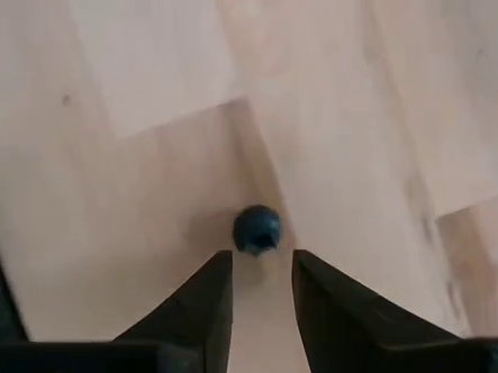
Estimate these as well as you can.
- From the wrist camera's point of view, how high or low is the small dark ball at (259, 226) relative to the gripper's aim in cm? Roughly is fine.
- 1 centimeter up
